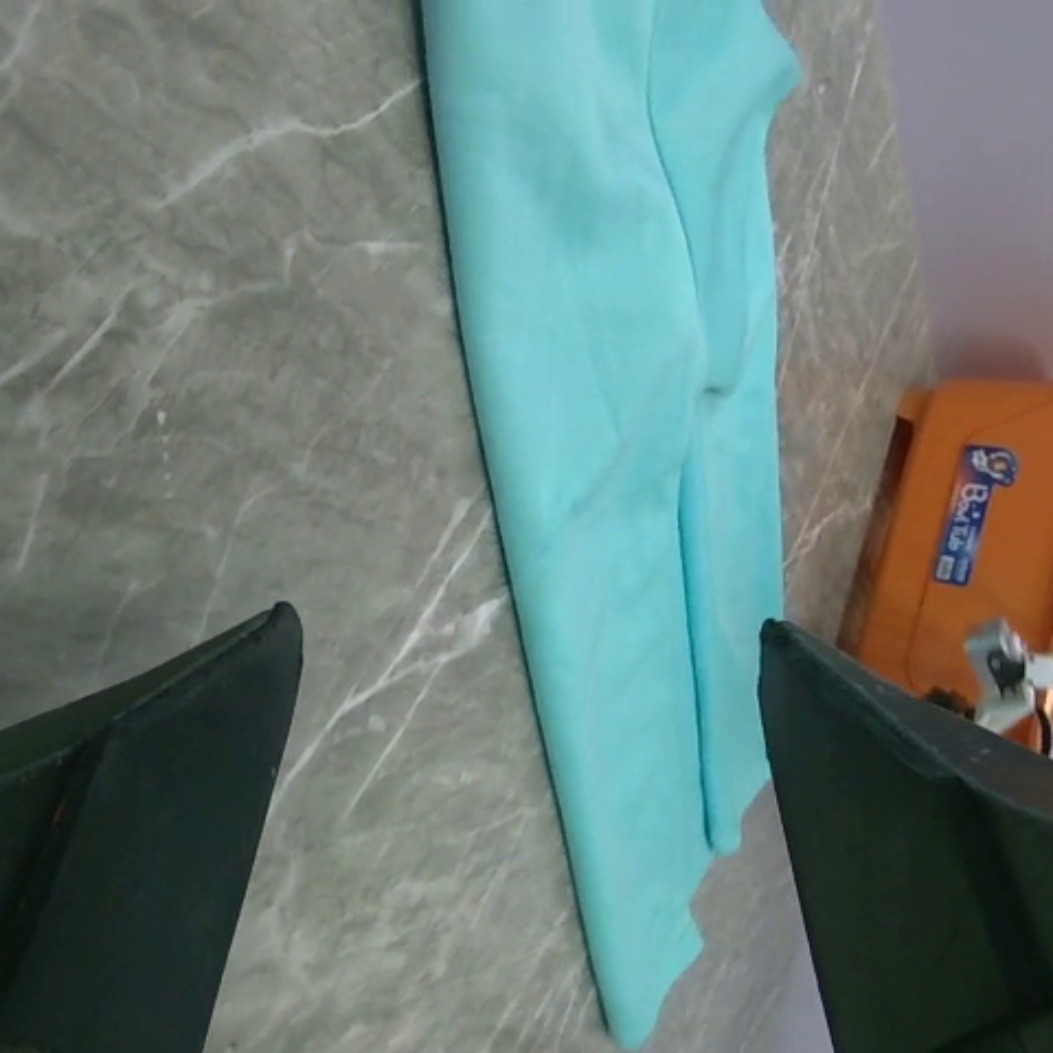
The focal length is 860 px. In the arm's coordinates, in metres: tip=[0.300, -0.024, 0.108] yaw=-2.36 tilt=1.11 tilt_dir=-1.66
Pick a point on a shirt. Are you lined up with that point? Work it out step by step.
Shirt: at (608, 439)
Spot straight below the gripper: (188, 542)
Gap right in the picture ≈ 0.165 m
Gap up in the picture ≈ 0.005 m
Picture right, in the arm's axes = (cos(yaw), sin(yaw)) = (cos(-2.36), sin(-2.36)) = (-0.710, -0.704)
Picture up, in the arm's axes = (-sin(yaw), cos(yaw)) = (0.704, -0.710)
Move = gap right · picture right + gap up · picture up = 0.165 · (-0.710, -0.704) + 0.005 · (0.704, -0.710) = (-0.114, -0.120) m
Goal = tip + move = (0.300, -0.024) + (-0.114, -0.120) = (0.186, -0.144) m
Distance to move = √((-0.114)² + (-0.120)²) = 0.166 m
Lined up (within 0.02 m)? 0.166 ≥ 0.02, so no
